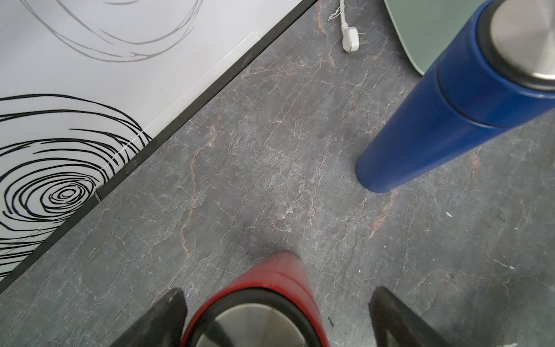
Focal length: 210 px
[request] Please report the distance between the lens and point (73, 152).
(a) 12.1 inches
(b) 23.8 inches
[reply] a
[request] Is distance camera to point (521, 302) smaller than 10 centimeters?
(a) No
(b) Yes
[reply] a
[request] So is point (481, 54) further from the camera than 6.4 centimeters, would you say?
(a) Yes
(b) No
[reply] a
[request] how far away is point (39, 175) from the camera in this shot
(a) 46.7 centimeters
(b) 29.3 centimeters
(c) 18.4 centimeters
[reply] b
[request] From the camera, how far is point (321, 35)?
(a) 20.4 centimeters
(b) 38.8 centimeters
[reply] b
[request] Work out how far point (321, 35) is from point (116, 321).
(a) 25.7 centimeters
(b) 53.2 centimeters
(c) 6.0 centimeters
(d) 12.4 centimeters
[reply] b
